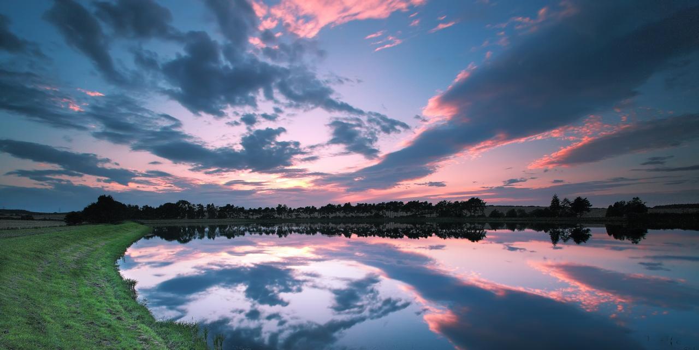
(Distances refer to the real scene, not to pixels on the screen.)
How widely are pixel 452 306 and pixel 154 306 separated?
1909 centimetres

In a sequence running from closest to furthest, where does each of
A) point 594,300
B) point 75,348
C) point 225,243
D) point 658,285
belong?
point 75,348 → point 594,300 → point 658,285 → point 225,243

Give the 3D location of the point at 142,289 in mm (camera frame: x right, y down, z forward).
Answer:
(-16402, 9055, 23750)

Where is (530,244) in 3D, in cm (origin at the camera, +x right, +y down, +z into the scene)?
(3041, 1170, 5041)

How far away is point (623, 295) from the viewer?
2077 centimetres

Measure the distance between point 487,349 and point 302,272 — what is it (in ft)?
66.5

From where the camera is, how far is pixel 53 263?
23062 millimetres

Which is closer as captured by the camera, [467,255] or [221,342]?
[221,342]

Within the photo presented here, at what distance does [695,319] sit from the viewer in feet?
54.0

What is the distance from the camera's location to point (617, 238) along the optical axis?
58531 millimetres

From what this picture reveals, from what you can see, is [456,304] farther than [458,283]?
No

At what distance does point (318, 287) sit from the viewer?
948 inches

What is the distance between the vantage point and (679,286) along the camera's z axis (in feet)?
76.4

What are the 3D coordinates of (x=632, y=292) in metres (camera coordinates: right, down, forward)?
(20.40, 8.45, 21.66)

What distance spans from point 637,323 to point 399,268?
18.7m

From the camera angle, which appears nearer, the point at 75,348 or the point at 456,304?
the point at 75,348

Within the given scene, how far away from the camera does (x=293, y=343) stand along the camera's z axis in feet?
45.1

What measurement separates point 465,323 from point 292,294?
39.9 feet

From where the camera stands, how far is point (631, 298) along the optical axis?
2020 cm

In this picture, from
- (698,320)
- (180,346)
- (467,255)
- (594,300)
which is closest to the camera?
(180,346)

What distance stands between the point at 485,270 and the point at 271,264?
77.0 ft

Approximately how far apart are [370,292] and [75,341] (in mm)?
16595

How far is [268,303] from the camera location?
20.0m
